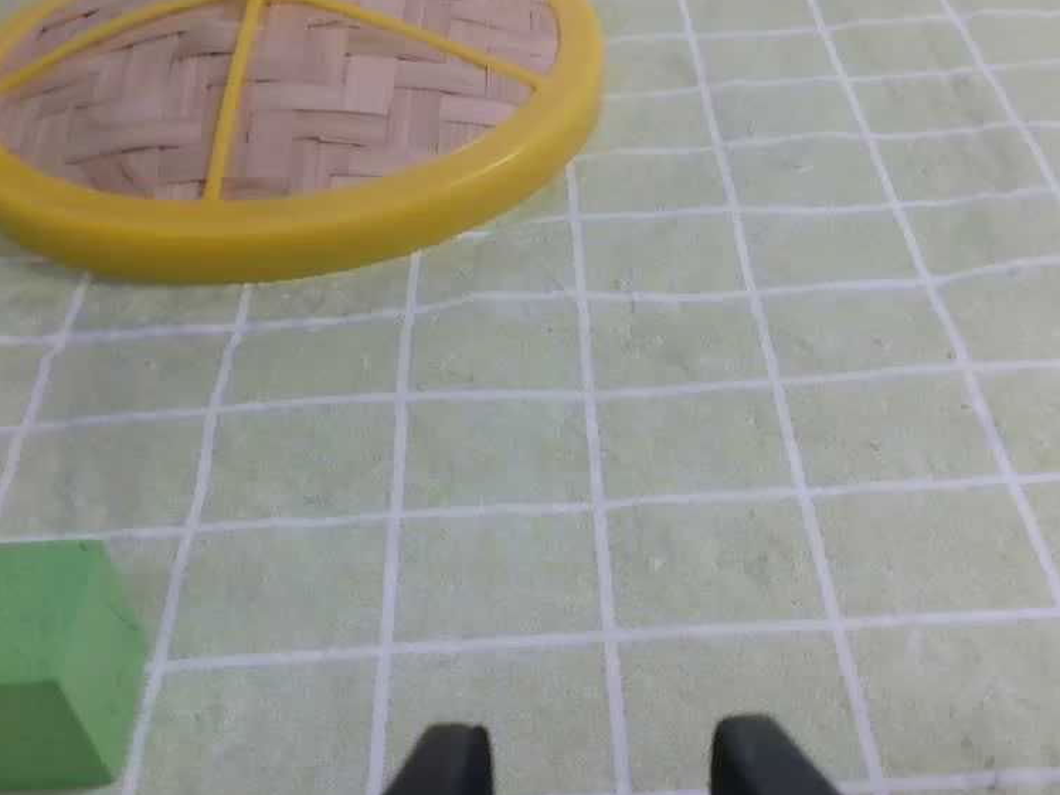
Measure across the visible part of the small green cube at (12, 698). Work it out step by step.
Real size ≈ 4.9 cm
Edge pixels: (6, 543), (16, 789)
Size in pixels = √((16 - 6)² + (789 - 543)²) = 246 px
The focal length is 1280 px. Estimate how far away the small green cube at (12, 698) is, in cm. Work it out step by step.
Distance from the camera = focal length · real size / size in pixels = 1280 · 4.9 / 246 = 25.5 cm
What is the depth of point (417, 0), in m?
0.44
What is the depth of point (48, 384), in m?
0.35
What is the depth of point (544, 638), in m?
0.28
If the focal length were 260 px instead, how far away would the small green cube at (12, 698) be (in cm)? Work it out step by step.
Distance from the camera = focal length · real size / size in pixels = 260 · 4.9 / 246 = 5.2 cm
